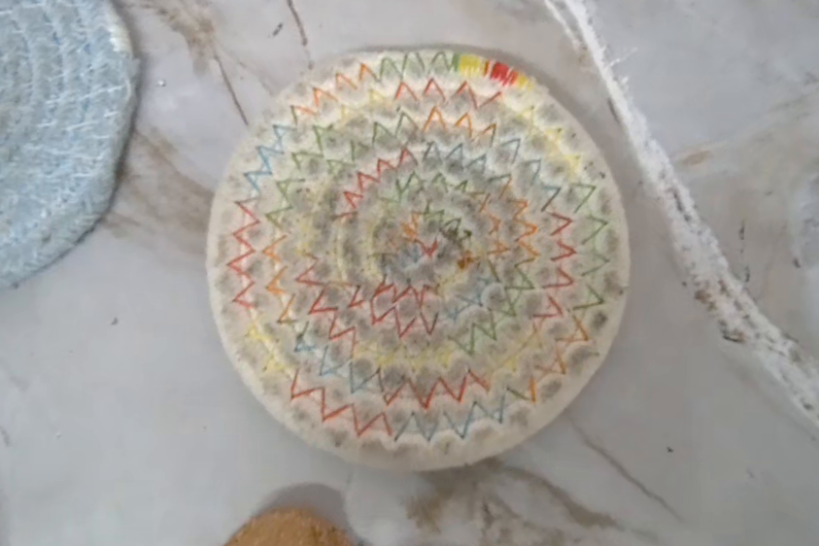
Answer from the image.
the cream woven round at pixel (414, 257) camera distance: 16.9 centimeters.
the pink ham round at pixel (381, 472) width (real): Pink ham round not visible.
